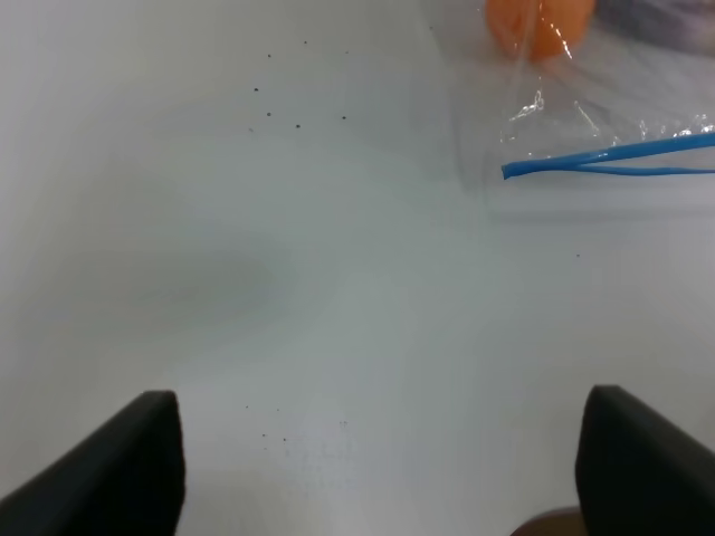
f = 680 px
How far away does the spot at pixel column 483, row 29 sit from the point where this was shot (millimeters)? 574 millimeters, roughly.
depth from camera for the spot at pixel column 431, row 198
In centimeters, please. It's roughly 46.7 centimeters from the lens.
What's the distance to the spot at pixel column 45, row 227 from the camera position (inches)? 17.8 inches, roughly.
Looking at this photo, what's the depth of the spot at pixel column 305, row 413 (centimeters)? Around 36.8 centimeters.
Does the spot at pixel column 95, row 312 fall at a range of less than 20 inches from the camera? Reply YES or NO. YES
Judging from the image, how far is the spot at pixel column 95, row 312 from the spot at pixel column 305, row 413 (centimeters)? Approximately 14.6 centimeters.
